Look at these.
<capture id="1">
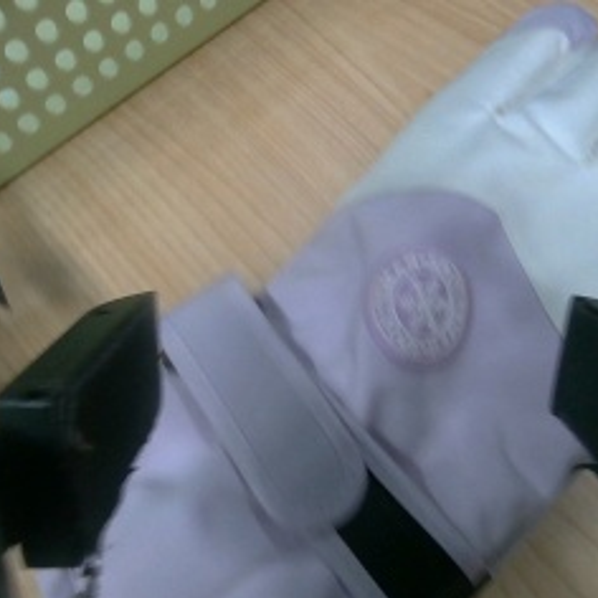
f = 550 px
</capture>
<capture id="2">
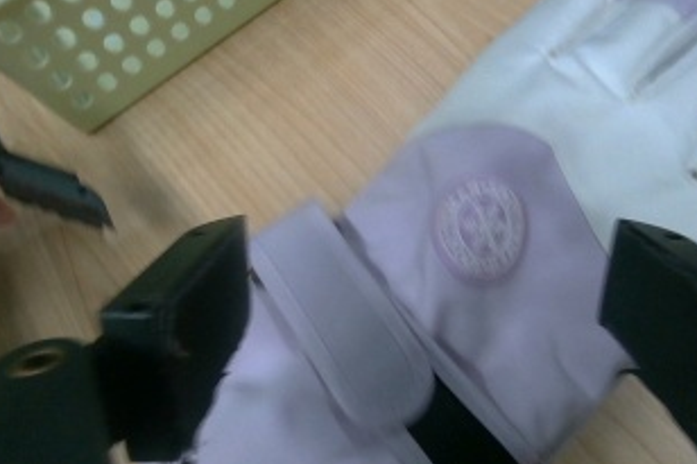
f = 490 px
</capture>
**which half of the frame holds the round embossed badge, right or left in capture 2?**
Right.

